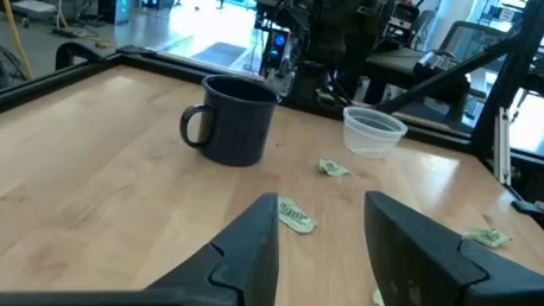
Prompt: The spot at column 482, row 89 vs the spot at column 412, row 262, which is nearer the lens?
A) the spot at column 482, row 89 B) the spot at column 412, row 262
Response: B)

Prompt: What distance is the spot at column 133, row 139 from the camera at?
A) 19.6in B) 42.2in C) 90.5in
Response: A)

Prompt: So which is further, the spot at column 139, row 24 or the spot at column 487, row 174?
A) the spot at column 139, row 24 B) the spot at column 487, row 174
Response: A)

Prompt: Compute the norm of the vector from the spot at column 473, row 84 to the spot at column 409, row 269.
A) 43.8in B) 318.6in C) 84.8in D) 164.4in
Response: A)

